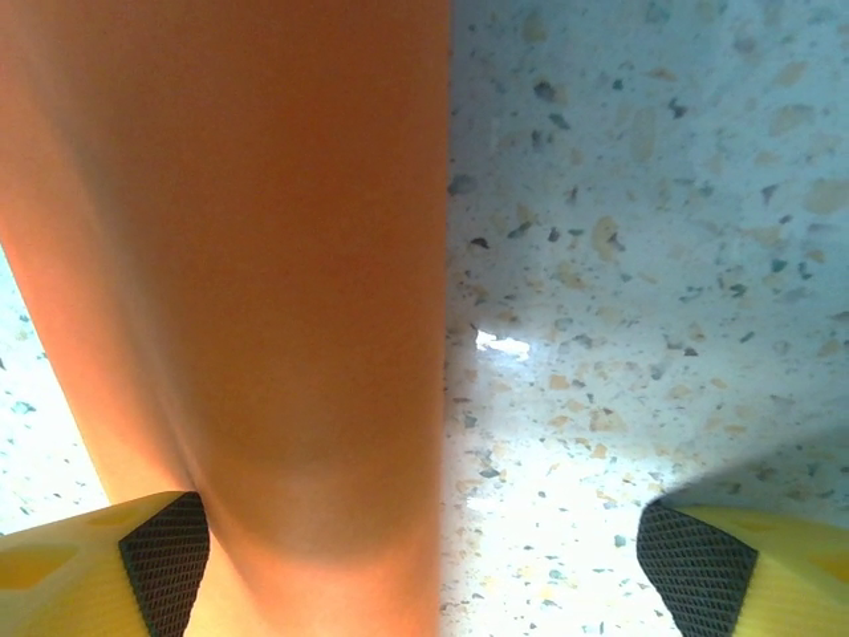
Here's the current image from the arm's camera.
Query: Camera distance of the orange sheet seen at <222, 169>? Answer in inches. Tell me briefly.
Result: About 2.7 inches from the camera.
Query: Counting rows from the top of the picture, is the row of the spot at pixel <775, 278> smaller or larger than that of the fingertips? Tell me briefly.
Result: The row number is smaller for the spot at pixel <775, 278>.
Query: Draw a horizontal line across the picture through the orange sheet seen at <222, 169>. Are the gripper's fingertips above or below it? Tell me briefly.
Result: The gripper's fingertips appear below the orange sheet seen at <222, 169> in the picture.
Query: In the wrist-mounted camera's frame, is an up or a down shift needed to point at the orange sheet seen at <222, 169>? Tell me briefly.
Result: Up, in the camera frame.
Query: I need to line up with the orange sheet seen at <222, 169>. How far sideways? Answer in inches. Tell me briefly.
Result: Something like 1.1 inches left.
